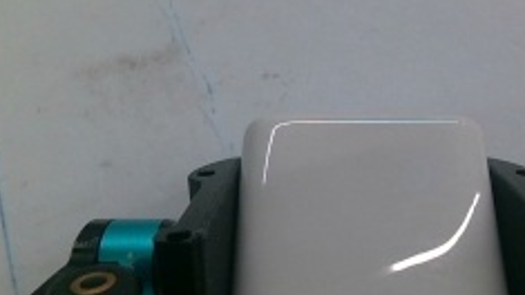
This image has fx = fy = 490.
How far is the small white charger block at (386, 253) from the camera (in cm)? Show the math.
Real size ≈ 4.5 cm
Edges: (238, 252), (500, 255)
Size in pixels = √((500 − 238)² + (255 − 252)²) = 262 px
Depth = focal length × real size / size in pixels = 490 × 4.5 / 262 = 8.4 cm
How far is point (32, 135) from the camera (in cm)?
12.3
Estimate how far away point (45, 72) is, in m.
0.13
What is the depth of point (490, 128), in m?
0.12
